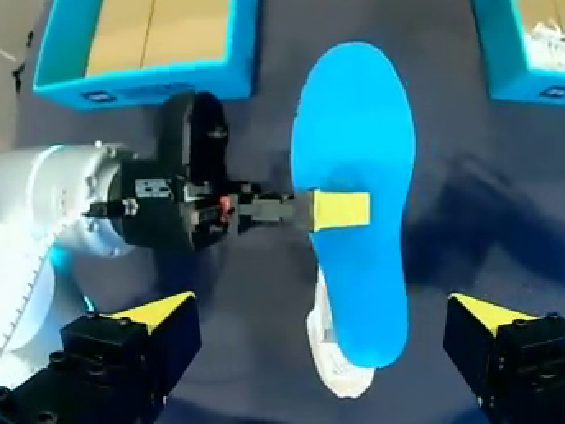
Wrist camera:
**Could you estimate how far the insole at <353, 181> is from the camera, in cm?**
~23.7 centimeters

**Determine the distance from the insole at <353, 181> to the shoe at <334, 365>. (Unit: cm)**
~33.6 centimeters

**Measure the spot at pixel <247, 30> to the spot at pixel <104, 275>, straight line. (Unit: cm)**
~50.6 centimeters

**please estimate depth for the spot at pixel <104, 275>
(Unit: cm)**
~59.5 centimeters

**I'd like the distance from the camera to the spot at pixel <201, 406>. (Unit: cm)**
~57.5 centimeters

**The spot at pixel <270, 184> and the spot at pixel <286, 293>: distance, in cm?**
~17.5 centimeters

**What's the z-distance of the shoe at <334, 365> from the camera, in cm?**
~46.5 centimeters

